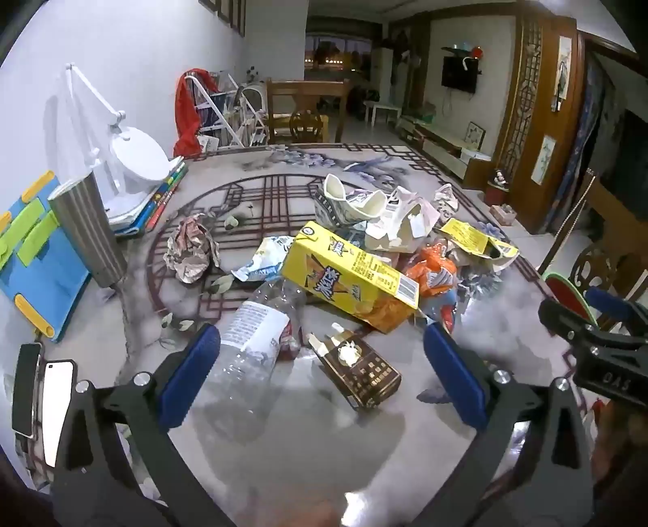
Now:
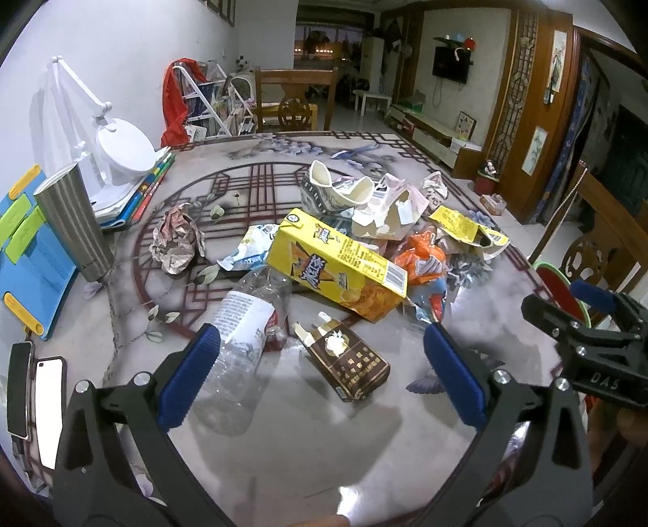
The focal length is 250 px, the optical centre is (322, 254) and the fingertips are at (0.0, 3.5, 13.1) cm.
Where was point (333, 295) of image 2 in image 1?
[347, 306]
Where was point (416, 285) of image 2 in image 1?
[427, 296]
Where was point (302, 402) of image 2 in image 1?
[314, 410]
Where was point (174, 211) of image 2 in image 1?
[189, 221]
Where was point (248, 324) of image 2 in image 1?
[263, 334]
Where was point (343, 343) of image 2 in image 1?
[356, 354]
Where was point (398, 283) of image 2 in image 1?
[410, 295]
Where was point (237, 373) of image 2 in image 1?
[251, 382]
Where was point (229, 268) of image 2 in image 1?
[244, 279]
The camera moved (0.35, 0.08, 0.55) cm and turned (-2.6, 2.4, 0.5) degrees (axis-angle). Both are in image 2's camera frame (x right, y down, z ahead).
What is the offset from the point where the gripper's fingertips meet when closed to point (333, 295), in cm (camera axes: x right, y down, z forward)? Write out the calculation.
Same point in image 1: (347, 306)
Lens distortion: small
With the camera's turn undone = (347, 306) rotated by (2.6, -2.4, -0.5) degrees = (337, 294)
Shift in x = 337 - 333 = 4 px, too small to triangulate
Estimated depth ≈ 24.9 cm
Right of the camera = (x - centre x) · depth / focal length = (333 - 322) · 24.9 / 250 = 1.1 cm
Down from the camera = (y - centre y) · depth / focal length = (295 - 254) · 24.9 / 250 = 4.1 cm
From the fingertips = (right, down, depth) - fingertips = (1.1, 4.1, 24.9) - (0.0, 3.5, 13.1) = (1.1, 0.6, 11.8) cm
If I closed now, would that point be between the fingertips? no
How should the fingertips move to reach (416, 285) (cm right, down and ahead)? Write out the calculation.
Same point in image 1: (427, 296)
Lens distortion: small
With the camera's turn undone = (427, 296) rotated by (2.6, -2.4, -0.5) degrees = (415, 283)
Shift in y = 283 - 285 = -2 px, too small to triangulate
Estimated depth ≈ 23.9 cm
Right of the camera ≈ 9.5 cm
Down from the camera ≈ 3.1 cm
From the fingertips = (right, down, depth) - fingertips = (9.5, 3.1, 23.9) - (0.0, 3.5, 13.1) = (9.5, -0.4, 10.8) cm
If I closed now, would that point be between the fingertips? no
